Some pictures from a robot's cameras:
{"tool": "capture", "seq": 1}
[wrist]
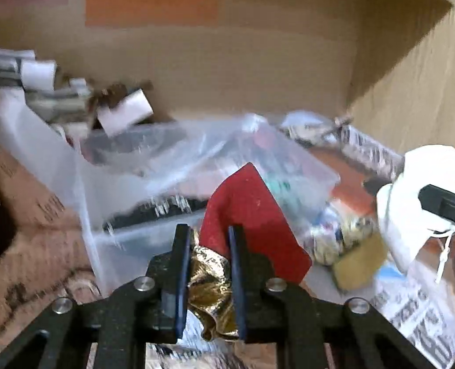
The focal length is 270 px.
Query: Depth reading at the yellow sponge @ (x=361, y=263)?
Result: Roughly 230mm.
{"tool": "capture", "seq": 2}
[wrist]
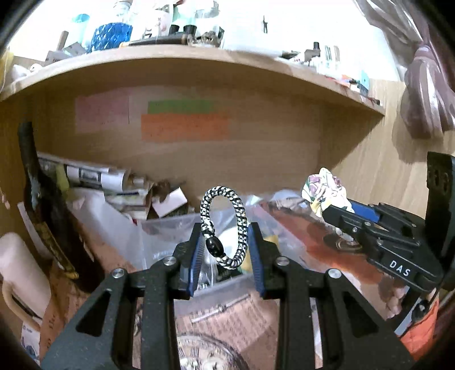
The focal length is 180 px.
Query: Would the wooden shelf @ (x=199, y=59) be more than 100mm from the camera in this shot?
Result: Yes.
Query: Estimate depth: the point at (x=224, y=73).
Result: Roughly 218mm.
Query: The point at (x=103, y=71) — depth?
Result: Roughly 141mm.
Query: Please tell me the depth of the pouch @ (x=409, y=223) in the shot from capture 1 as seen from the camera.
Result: Roughly 144mm.
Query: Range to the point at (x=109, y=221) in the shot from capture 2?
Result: Roughly 251mm.
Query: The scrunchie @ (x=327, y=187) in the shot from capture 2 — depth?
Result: Roughly 174mm.
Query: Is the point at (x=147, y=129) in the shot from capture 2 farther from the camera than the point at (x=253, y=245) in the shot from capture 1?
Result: Yes.
